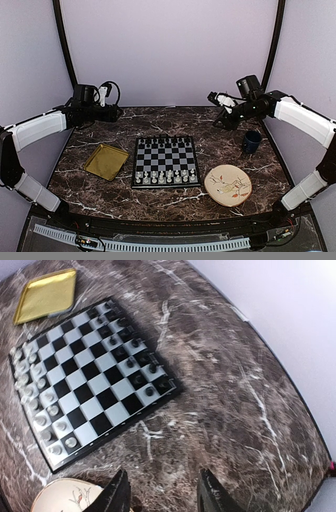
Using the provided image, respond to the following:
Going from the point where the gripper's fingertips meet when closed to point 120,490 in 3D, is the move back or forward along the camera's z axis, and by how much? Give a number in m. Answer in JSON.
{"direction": "back", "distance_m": 0.019}

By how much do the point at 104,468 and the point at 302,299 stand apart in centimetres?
53.2

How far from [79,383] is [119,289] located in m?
0.272

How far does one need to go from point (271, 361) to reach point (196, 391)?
0.236 metres

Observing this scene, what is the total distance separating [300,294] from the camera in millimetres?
285

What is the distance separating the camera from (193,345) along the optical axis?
38.1cm

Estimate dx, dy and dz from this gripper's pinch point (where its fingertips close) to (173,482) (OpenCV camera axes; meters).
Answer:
(0.018, 0.115, 0.190)

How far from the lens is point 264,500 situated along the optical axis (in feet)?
0.944

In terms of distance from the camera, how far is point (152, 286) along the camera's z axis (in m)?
0.431

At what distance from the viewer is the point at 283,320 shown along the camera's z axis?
361mm

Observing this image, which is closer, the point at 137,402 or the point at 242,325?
the point at 137,402

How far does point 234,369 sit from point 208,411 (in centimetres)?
11.7

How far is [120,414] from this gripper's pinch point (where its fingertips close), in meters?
0.214

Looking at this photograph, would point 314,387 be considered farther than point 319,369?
Yes

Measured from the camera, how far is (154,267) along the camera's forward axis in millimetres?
463

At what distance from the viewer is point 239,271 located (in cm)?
38.9

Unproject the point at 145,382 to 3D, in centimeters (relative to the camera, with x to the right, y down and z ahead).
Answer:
(-3.2, -0.7, 32.0)

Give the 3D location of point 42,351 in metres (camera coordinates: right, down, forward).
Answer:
(-0.249, -0.073, 0.310)

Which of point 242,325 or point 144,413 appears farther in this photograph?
point 242,325

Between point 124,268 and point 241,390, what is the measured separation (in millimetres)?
466

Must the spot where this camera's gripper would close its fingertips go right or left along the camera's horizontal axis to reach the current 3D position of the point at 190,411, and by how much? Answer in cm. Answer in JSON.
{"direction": "right", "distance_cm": 5.1}

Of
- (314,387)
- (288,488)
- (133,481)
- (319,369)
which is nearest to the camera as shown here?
(133,481)

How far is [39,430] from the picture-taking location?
0.261m

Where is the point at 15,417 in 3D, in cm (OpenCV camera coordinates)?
(-29.5, 6.2, 27.3)

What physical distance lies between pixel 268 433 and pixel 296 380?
0.628ft

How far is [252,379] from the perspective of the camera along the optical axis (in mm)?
376

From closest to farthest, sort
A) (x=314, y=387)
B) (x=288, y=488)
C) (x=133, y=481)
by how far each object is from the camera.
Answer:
(x=133, y=481) → (x=288, y=488) → (x=314, y=387)
